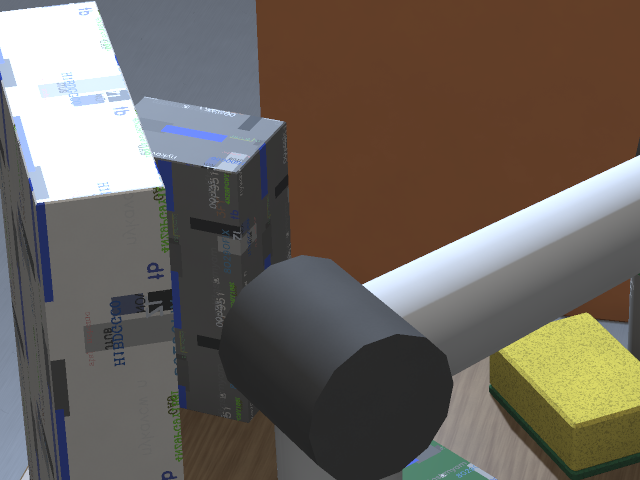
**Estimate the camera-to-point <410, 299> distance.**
1.01 meters

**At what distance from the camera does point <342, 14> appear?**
2.77 meters

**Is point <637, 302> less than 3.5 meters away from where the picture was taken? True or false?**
True

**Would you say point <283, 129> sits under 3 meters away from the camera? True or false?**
True

